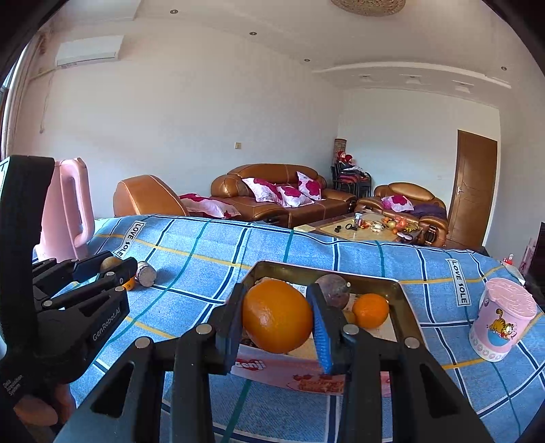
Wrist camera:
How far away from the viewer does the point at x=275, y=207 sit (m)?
About 2.118 m.
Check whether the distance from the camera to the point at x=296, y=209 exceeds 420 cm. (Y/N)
N.
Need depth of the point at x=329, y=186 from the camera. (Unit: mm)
I'd say 4065 mm.
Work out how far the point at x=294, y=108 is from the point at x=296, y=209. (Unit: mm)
Looks like 2002 mm.
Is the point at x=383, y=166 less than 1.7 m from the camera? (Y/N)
N.
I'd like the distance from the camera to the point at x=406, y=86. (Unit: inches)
Approximately 105.6 in.
